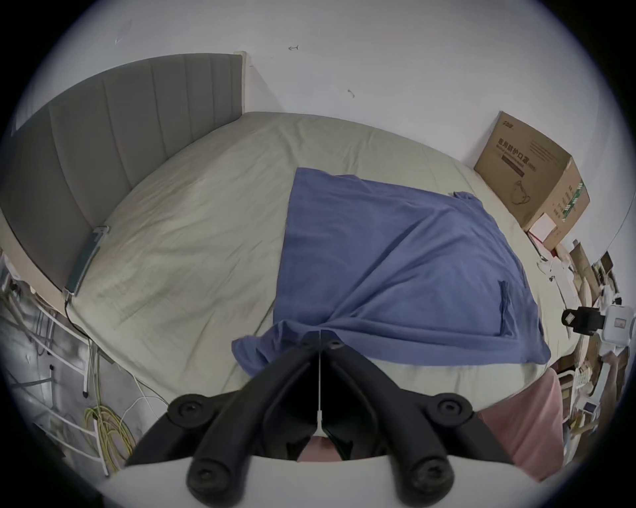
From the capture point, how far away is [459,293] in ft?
0.810

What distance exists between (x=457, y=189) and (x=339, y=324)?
0.659 m

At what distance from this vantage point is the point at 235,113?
0.706 metres

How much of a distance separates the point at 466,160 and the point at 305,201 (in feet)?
4.122

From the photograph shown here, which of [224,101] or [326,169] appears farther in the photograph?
[224,101]

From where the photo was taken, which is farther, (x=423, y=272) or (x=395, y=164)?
(x=395, y=164)

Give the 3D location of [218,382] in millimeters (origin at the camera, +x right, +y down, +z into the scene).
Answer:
(-98, 125, 140)

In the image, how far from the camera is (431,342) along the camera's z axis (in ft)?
0.652

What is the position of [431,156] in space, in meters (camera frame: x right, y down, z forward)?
(0.537, -0.466, 0.712)

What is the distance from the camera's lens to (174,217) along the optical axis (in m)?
0.263

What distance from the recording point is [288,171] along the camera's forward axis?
38.7cm

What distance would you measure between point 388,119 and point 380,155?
52.3 centimetres

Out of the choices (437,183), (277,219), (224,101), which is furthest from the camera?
(224,101)

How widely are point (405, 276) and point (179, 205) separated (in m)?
0.401

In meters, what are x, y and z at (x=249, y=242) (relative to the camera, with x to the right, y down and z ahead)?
(-0.096, -0.018, 0.254)

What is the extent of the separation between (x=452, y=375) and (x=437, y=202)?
15.07 inches

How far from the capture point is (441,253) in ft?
0.942

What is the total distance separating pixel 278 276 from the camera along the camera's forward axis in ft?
0.744

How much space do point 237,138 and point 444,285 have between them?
688 mm

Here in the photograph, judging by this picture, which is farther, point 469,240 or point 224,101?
point 224,101

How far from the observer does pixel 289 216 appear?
29.8 cm

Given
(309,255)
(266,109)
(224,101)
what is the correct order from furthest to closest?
1. (266,109)
2. (224,101)
3. (309,255)

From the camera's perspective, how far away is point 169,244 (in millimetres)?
229
